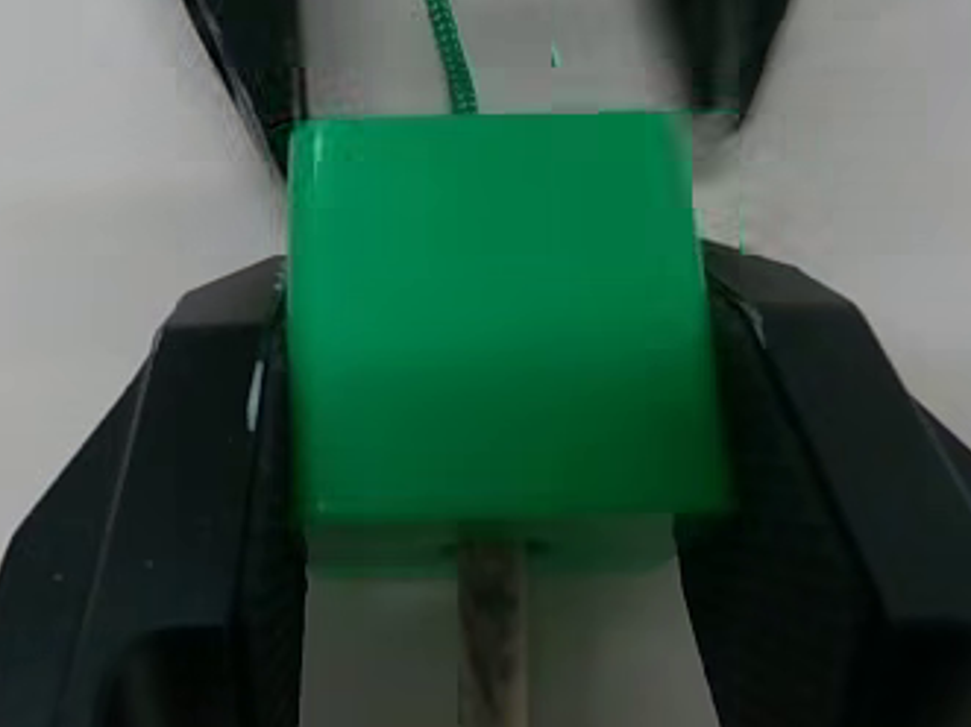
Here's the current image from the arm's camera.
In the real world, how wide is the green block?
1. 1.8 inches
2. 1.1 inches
2. 1.1 inches
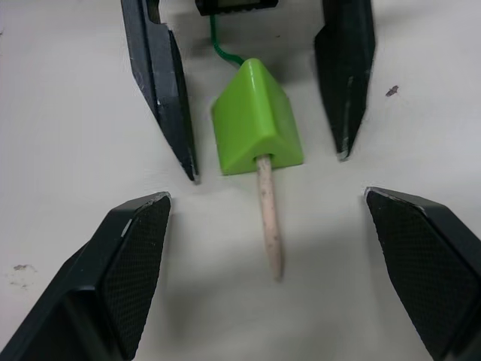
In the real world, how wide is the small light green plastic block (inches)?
1.2 inches
